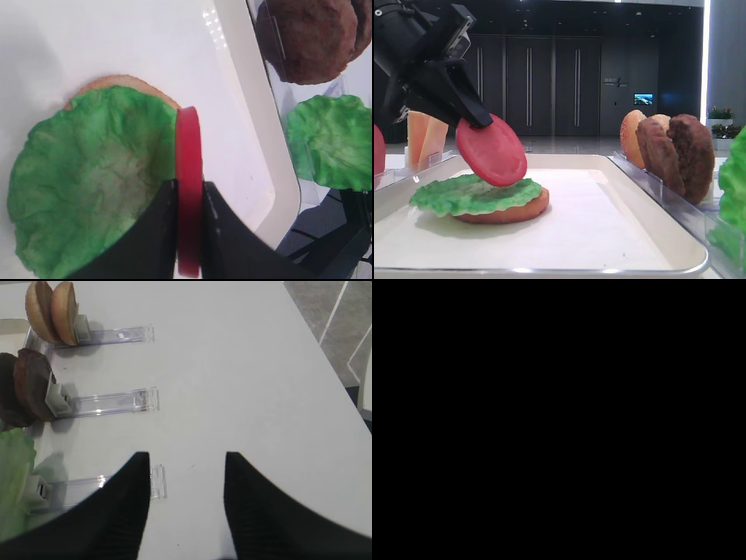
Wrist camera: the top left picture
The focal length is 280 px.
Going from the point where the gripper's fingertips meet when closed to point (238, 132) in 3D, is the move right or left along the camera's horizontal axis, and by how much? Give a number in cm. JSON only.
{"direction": "right", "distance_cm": 4.7}

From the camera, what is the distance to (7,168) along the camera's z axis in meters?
0.146

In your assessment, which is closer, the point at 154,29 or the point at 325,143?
the point at 154,29

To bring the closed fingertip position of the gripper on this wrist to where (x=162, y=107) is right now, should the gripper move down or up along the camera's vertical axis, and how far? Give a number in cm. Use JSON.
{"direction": "up", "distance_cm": 4.0}

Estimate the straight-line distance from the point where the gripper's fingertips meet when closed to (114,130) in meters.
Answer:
0.062

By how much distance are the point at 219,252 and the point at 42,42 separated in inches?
5.57

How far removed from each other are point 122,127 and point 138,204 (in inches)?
1.90

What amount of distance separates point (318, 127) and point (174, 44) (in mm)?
185

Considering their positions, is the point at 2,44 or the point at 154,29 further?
the point at 154,29

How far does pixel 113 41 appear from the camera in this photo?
0.179 meters

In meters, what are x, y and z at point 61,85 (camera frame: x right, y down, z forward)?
(-0.070, -0.023, 0.162)

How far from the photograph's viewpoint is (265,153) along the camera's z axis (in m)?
0.293

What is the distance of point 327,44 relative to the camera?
0.213 meters

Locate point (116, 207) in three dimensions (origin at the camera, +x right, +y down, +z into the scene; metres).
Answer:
(-0.041, 0.046, 0.164)

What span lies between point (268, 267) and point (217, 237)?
0.017 m

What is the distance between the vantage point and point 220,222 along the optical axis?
0.084 metres

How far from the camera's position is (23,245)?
0.135 meters

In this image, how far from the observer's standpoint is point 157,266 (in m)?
0.063

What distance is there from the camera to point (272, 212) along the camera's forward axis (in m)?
0.308

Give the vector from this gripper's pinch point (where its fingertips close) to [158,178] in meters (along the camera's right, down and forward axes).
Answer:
(-0.019, 0.005, 0.060)

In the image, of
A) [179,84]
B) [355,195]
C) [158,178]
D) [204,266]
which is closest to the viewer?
[204,266]

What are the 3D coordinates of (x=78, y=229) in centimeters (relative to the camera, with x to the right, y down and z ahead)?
(-5.7, 5.4, 15.1)

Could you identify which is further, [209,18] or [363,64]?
[363,64]

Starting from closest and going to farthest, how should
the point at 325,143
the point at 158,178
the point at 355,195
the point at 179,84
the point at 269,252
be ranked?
1. the point at 269,252
2. the point at 158,178
3. the point at 179,84
4. the point at 325,143
5. the point at 355,195

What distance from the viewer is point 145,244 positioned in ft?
0.238

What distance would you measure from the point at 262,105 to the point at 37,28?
19.2cm

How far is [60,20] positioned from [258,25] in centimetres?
17.1
